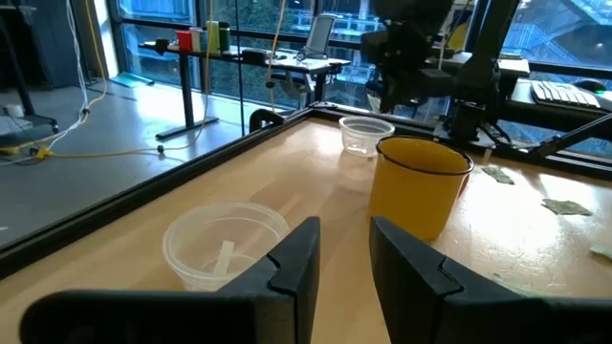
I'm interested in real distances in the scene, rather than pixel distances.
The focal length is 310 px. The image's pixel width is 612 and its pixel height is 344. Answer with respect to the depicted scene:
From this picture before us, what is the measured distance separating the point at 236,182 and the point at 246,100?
3.228 meters

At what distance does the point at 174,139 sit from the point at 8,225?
1376 millimetres

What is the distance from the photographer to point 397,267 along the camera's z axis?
7.8 centimetres

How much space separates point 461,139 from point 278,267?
702mm

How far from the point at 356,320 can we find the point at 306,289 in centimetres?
22.7

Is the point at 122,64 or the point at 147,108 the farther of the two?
the point at 122,64

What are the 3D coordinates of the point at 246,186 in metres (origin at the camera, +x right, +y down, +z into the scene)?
(-0.091, 0.017, 0.453)

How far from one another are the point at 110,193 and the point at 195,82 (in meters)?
2.152

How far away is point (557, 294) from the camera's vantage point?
312 millimetres

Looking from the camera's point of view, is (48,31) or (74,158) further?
(48,31)

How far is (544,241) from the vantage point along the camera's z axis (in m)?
0.395

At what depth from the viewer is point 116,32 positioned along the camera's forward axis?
409.4 cm

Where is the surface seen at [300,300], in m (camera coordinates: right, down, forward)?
(-0.002, 0.025, 0.062)

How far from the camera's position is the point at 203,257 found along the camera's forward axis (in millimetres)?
306

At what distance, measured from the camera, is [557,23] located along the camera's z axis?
2.387 m

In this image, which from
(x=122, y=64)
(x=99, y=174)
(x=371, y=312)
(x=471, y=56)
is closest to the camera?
(x=371, y=312)

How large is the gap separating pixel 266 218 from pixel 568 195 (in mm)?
530

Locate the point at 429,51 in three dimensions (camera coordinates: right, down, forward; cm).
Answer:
(18.2, -18.7, 46.4)

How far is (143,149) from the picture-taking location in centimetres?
251.8

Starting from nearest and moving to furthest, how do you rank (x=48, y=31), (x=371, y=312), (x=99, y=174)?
(x=371, y=312) → (x=99, y=174) → (x=48, y=31)

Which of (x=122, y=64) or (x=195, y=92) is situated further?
(x=122, y=64)

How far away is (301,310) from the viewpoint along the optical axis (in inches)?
2.51

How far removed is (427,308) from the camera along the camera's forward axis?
6.2 cm
